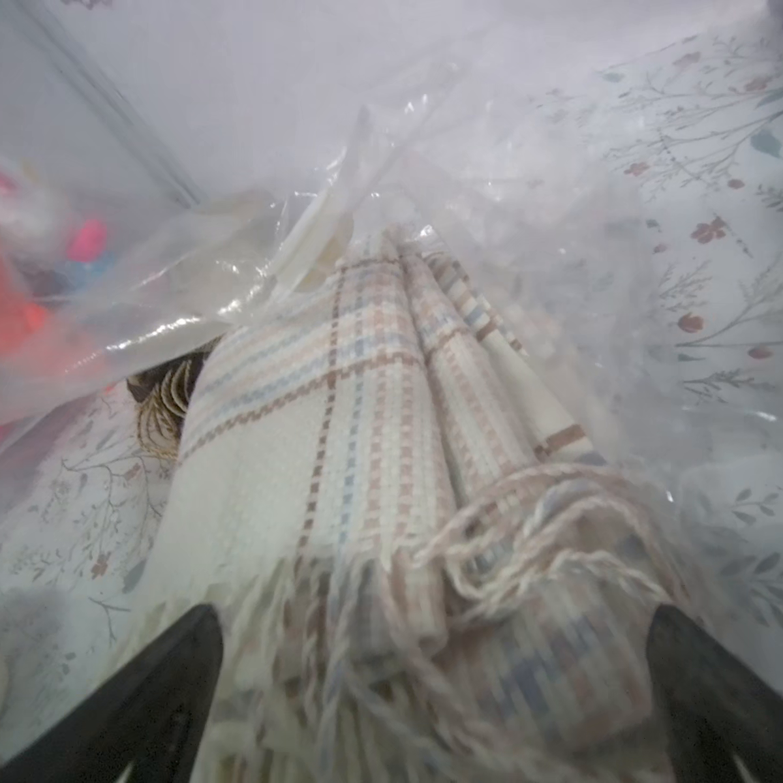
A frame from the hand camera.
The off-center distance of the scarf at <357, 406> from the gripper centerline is 3.2 cm to the left.
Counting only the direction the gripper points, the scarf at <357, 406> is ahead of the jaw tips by 9.1 cm.
